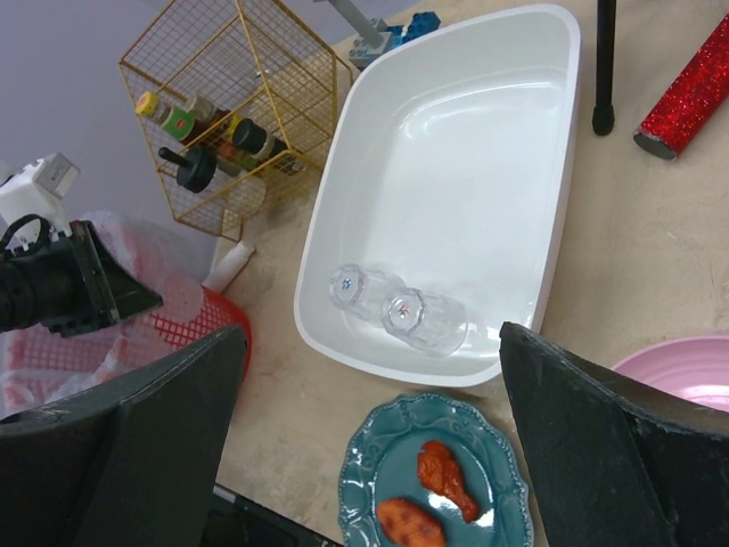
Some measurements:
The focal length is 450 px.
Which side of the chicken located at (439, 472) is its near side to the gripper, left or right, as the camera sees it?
left

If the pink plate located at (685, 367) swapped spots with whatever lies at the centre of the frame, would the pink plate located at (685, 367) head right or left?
left

